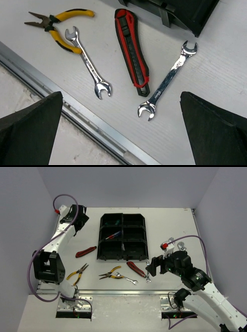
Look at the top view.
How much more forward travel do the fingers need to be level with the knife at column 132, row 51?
15.5 centimeters from the fingertips.
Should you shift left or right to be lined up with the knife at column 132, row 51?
For the knife at column 132, row 51, it's right.
